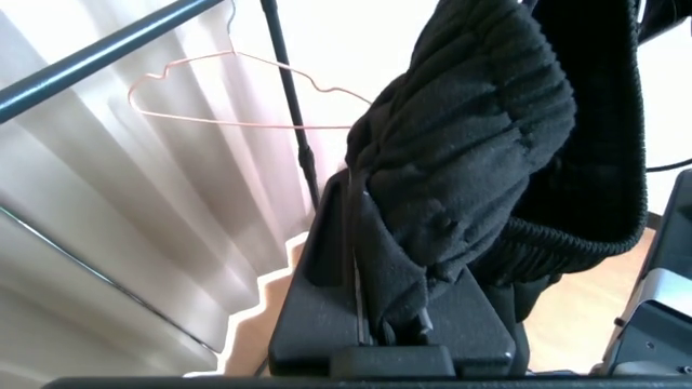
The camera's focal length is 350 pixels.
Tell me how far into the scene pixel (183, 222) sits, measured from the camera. 923 millimetres
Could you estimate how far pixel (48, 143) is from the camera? 606 millimetres
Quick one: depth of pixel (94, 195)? 710 millimetres
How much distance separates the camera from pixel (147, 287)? 924 millimetres
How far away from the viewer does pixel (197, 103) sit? 781 millimetres
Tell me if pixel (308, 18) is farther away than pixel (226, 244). no
